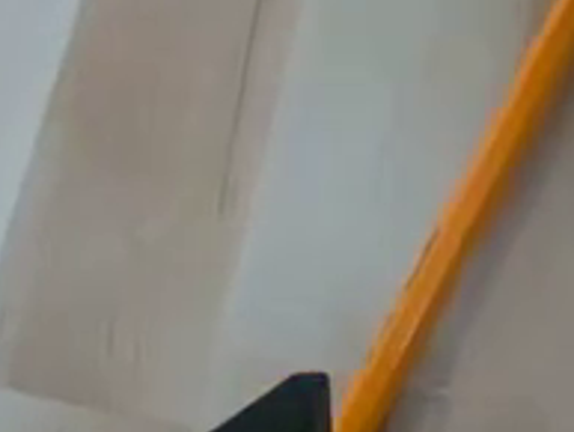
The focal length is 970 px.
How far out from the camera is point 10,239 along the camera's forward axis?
188 millimetres

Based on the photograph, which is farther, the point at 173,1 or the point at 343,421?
the point at 173,1

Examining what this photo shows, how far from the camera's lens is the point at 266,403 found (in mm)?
99

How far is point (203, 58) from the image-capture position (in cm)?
19.1

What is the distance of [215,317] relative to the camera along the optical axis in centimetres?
17.6

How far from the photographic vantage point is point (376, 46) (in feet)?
0.605

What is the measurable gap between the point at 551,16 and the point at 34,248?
0.106 meters

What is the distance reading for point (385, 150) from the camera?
0.584ft

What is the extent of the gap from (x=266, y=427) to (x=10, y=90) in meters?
0.126

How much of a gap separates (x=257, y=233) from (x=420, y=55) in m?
0.046

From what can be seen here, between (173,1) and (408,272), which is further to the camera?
(173,1)

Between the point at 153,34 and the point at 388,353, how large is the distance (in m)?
0.078

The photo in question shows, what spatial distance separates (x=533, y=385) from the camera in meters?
0.161

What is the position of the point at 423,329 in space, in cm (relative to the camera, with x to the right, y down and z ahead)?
(2.4, 2.0, 16.7)

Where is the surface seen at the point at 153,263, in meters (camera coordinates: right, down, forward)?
(-0.024, 0.009, 0.181)

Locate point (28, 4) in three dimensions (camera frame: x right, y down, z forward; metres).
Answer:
(-0.050, -0.042, 0.202)

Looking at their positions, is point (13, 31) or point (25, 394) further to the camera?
point (13, 31)

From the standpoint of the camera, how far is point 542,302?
0.539ft

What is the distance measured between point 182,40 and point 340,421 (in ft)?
0.263

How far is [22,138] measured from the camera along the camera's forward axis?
194mm

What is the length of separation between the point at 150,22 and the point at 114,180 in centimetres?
3.3
